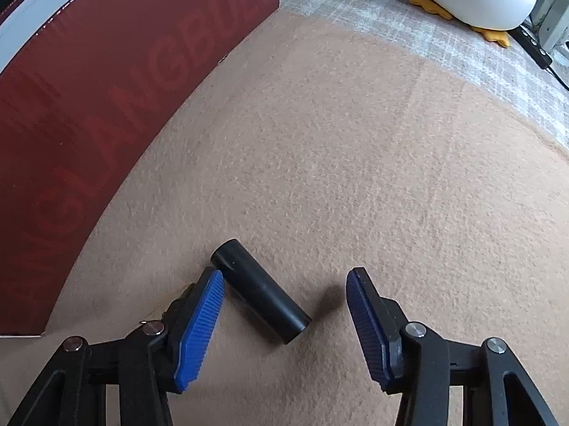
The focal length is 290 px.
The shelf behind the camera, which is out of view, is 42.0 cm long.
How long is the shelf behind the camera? 42.0 cm
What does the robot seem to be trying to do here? It seems to be lining up its open gripper to pick up the small object lying on the cloth.
The black cylinder at (261, 290): how long? Approx. 0.053 m
Please report the distance between the lens and the black cylinder at (261, 290). Approx. 0.119 m
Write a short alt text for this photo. A gripper with blue pads reaches toward a short black rod on a tan cloth, beside a dark red panel.
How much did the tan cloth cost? The photo doesn't show the cloth's price, so I can't tell.
